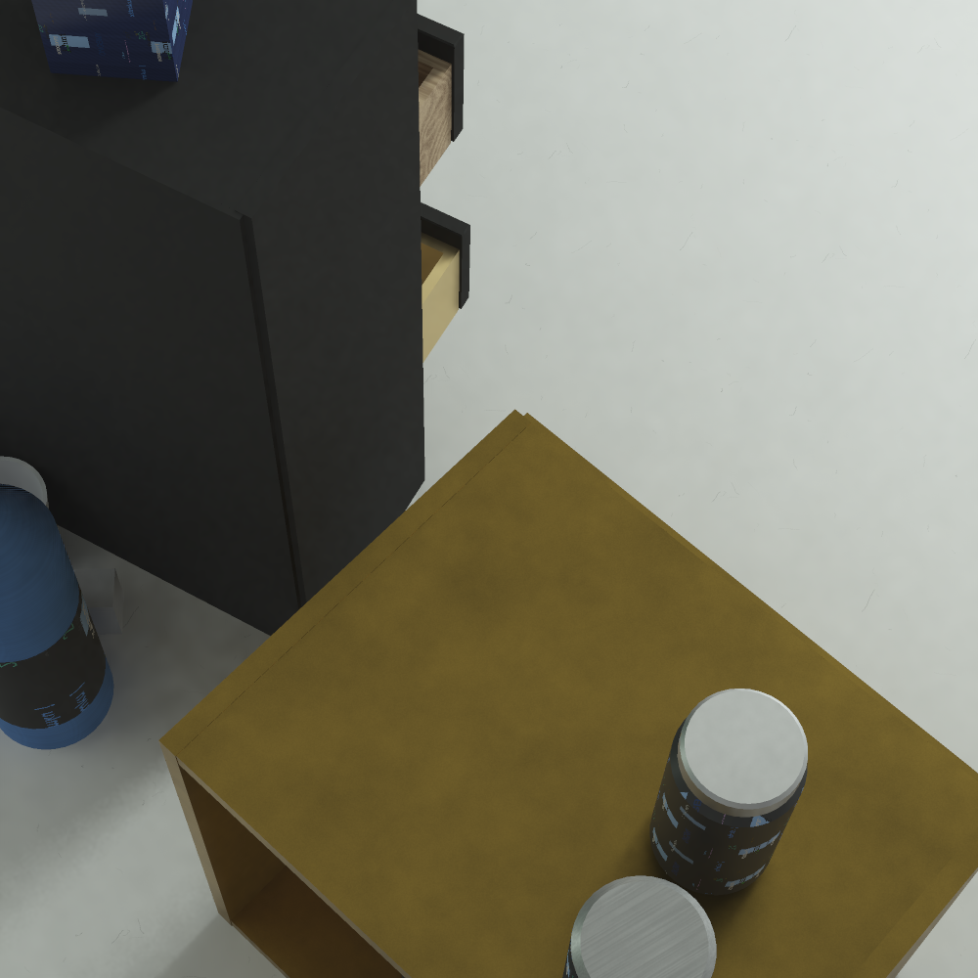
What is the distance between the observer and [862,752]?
42.21 inches

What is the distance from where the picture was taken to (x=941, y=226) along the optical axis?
5.369 ft

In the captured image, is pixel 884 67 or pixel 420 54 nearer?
pixel 420 54

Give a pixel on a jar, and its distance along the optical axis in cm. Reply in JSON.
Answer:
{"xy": [728, 790], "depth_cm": 91.9}

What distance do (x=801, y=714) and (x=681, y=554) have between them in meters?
0.114

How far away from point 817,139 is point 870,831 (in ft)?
2.589

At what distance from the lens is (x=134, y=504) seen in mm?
1371

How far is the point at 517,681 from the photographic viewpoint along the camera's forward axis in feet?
3.569

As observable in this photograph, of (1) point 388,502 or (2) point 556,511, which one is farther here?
(1) point 388,502

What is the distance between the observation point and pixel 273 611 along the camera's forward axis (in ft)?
4.611

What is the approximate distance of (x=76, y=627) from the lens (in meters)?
1.295

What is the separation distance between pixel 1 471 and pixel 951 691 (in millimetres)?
701

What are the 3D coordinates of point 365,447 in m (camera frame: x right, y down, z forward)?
(-0.083, -0.028, 1.330)

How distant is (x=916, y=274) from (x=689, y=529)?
1.002 ft

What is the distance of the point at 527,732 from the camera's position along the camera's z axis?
3.523ft

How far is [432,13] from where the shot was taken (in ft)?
5.687

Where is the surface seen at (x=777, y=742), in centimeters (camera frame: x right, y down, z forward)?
(13.5, 11.9, 93.1)

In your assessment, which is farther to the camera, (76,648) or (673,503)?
(673,503)
